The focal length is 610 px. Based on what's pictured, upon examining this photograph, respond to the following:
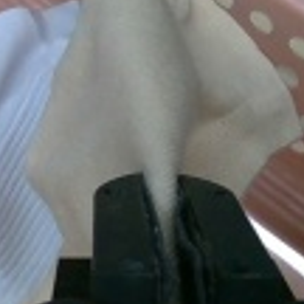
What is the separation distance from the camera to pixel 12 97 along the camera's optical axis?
23.2cm

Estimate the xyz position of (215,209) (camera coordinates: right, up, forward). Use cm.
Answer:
(0.9, -0.9, 9.4)

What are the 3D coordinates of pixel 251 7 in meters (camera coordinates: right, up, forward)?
(0.030, 0.045, 0.195)

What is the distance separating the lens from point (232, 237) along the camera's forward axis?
0.086 meters

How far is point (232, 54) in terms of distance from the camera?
6.64 inches

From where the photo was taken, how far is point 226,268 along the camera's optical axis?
78 millimetres

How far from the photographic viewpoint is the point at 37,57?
24.4 centimetres

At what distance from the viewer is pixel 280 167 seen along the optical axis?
0.807 feet

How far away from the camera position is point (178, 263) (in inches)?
3.63

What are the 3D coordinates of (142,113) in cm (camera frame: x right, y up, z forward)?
(-0.2, 0.7, 11.8)

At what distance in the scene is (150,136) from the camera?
0.376ft

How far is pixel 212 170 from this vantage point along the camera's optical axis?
0.162 meters
